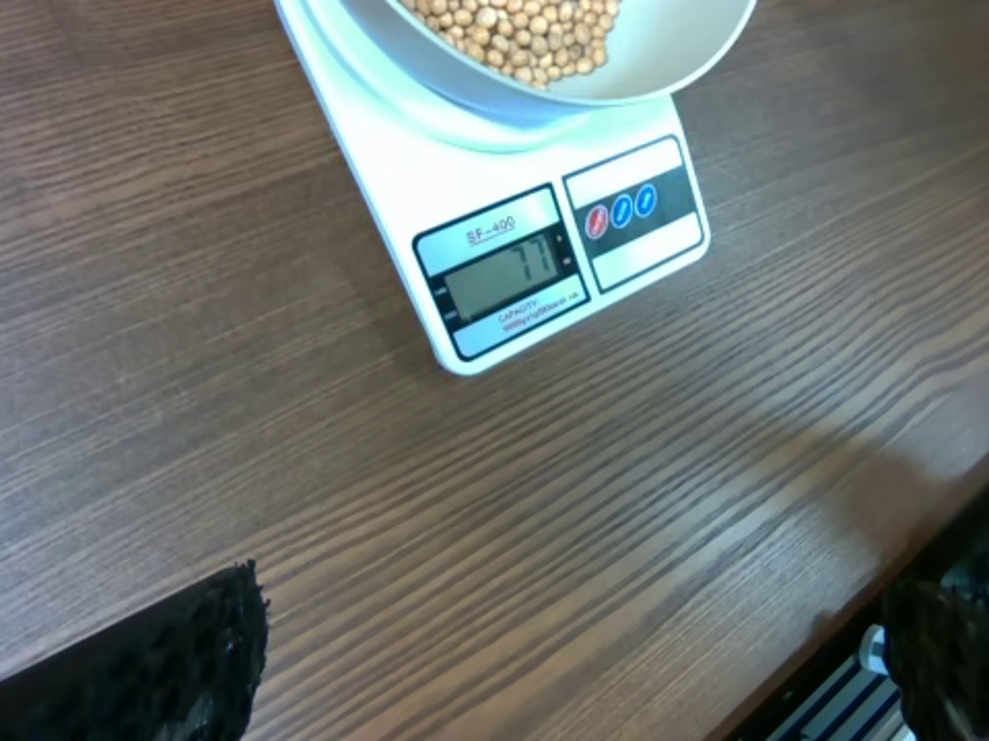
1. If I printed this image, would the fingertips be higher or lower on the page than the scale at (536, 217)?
Lower.
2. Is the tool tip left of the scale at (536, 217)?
No
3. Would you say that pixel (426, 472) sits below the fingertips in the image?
No.
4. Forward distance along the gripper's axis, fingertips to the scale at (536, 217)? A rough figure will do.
Roughly 21 centimetres.
